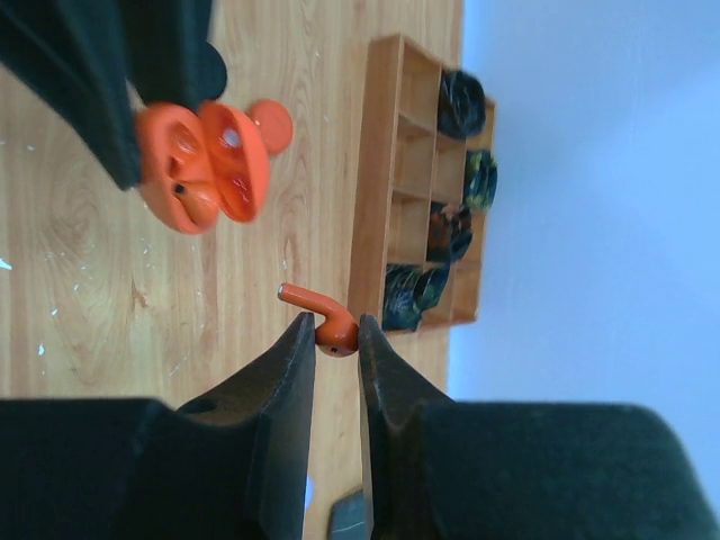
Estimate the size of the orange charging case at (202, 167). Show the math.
True span ≈ 4.5 cm
Edges: (141, 170), (268, 164)
Span in pixels = √((268 − 141)² + (170 − 164)²) = 127 px
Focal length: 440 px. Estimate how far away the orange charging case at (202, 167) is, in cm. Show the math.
Distance = focal length × true span / span in pixels = 440 × 4.5 / 127 = 15.6 cm
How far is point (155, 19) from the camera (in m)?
0.147
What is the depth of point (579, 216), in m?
0.616
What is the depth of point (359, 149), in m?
0.521
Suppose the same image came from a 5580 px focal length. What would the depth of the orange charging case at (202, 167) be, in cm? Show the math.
Distance = focal length × true span / span in pixels = 5580 × 4.5 / 127 = 197.7 cm
